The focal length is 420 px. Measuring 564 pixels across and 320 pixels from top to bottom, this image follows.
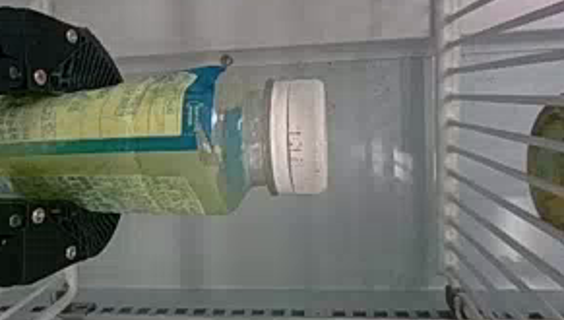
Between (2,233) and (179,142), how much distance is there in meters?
0.057

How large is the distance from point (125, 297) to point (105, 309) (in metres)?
0.017

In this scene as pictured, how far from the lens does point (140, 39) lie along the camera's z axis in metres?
0.300

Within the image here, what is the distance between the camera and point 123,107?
0.460 feet

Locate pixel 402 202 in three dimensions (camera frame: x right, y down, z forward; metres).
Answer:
(0.087, 0.031, 0.313)

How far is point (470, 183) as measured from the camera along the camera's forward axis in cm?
25.2

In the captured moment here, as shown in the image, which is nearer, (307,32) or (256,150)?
(256,150)

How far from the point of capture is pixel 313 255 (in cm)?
32.2

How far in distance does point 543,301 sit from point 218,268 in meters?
0.215

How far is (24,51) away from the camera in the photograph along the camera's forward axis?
0.125m

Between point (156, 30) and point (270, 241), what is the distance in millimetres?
179

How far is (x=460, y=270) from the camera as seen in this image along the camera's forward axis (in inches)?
11.66

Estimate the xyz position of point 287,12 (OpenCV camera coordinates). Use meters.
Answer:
(0.004, -0.104, 0.292)

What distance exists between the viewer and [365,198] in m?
0.315

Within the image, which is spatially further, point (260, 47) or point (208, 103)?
point (260, 47)

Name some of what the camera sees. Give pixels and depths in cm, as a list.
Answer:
- bottle (159, 146): 13.6 cm

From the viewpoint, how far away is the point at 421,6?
286mm

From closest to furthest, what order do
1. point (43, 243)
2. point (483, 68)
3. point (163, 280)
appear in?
point (43, 243)
point (483, 68)
point (163, 280)
